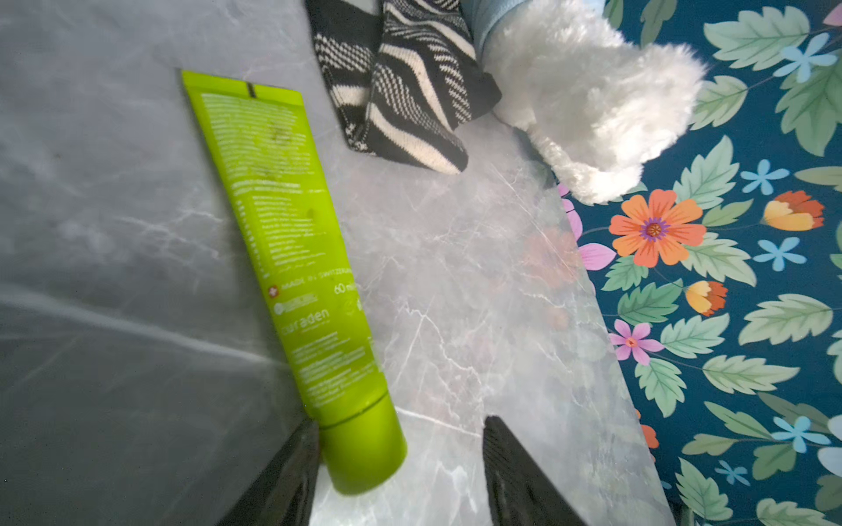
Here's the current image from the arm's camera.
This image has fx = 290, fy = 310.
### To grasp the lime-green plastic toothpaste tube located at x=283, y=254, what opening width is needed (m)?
0.033 meters

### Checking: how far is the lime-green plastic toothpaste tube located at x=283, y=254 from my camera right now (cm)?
10.0 centimeters

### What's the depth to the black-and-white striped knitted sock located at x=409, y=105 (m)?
0.175 meters

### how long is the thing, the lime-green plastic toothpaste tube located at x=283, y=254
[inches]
5.8 inches

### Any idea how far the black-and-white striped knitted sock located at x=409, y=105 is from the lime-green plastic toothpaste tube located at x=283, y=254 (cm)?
12.1 centimeters

